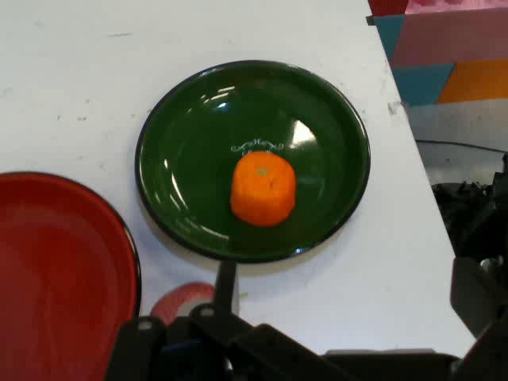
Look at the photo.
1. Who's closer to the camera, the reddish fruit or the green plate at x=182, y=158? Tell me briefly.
The reddish fruit, I think.
